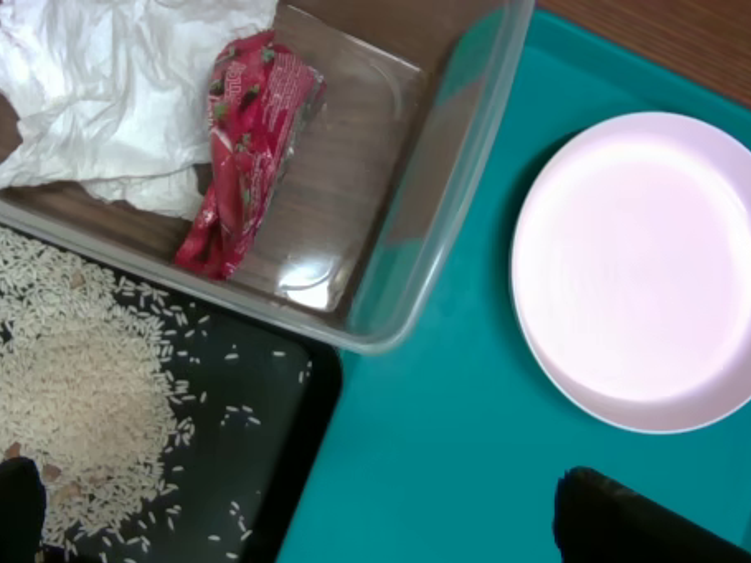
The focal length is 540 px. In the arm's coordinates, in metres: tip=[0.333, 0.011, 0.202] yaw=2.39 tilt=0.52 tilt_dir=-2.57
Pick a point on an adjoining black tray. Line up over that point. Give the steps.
Adjoining black tray: at (246, 461)
Spot straight below the gripper: (249, 374)
Gap right in the image ≈ -0.001 m
Gap up in the image ≈ -0.049 m
Image right, in the arm's axes = (cos(yaw), sin(yaw)) = (cos(2.39), sin(2.39)) = (-0.731, 0.683)
Image up, in the arm's axes = (-sin(yaw), cos(yaw)) = (-0.683, -0.731)
Move = gap right · image right + gap up · image up = -0.001 · (-0.731, 0.683) + (-0.049) · (-0.683, -0.731) = (0.034, 0.035) m
Target = tip + move = (0.333, 0.011) + (0.034, 0.035) = (0.367, 0.046) m
Distance to move = √(0.034² + 0.035²) = 0.049 m
Lined up already (within 0.02 m)? 0.049 ≥ 0.02, so no
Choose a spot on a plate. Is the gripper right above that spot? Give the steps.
Plate: at (657, 271)
Spot straight below the gripper: (249, 374)
Gap right in the image ≈ 0.248 m
Gap up in the image ≈ 0.063 m
Image right, in the arm's axes = (cos(yaw), sin(yaw)) = (cos(2.39), sin(2.39)) = (-0.731, 0.683)
Image up, in the arm's axes = (-sin(yaw), cos(yaw)) = (-0.683, -0.731)
Move = gap right · image right + gap up · image up = 0.248 · (-0.731, 0.683) + 0.063 · (-0.683, -0.731) = (-0.224, 0.123) m
Target = tip + move = (0.333, 0.011) + (-0.224, 0.123) = (0.109, 0.134) m
Distance to move = √((-0.224)² + 0.123²) = 0.256 m
Lined up (within 0.02 m)? 0.256 ≥ 0.02, so no
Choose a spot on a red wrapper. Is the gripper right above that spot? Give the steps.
Red wrapper: at (264, 89)
Spot straight below the gripper: (249, 374)
Gap right in the image ≈ 0.003 m
Gap up in the image ≈ 0.142 m
Image right, in the arm's axes = (cos(yaw), sin(yaw)) = (cos(2.39), sin(2.39)) = (-0.731, 0.683)
Image up, in the arm's axes = (-sin(yaw), cos(yaw)) = (-0.683, -0.731)
Move = gap right · image right + gap up · image up = 0.003 · (-0.731, 0.683) + 0.142 · (-0.683, -0.731) = (-0.099, -0.102) m
Target = tip + move = (0.333, 0.011) + (-0.099, -0.102) = (0.234, -0.091) m
Distance to move = √((-0.099)² + (-0.102)²) = 0.142 m
Lined up (within 0.02 m)? 0.142 ≥ 0.02, so no
